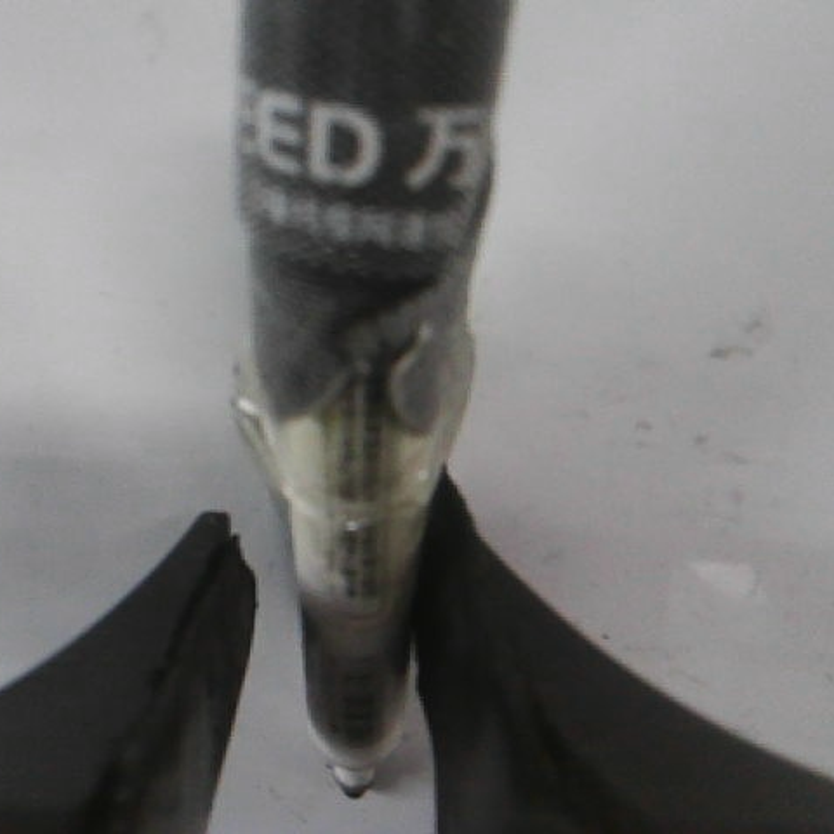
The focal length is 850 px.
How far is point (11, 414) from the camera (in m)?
0.13
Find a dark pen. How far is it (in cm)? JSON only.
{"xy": [360, 350], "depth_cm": 8.3}
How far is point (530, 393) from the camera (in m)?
0.11
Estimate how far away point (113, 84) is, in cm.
10.3
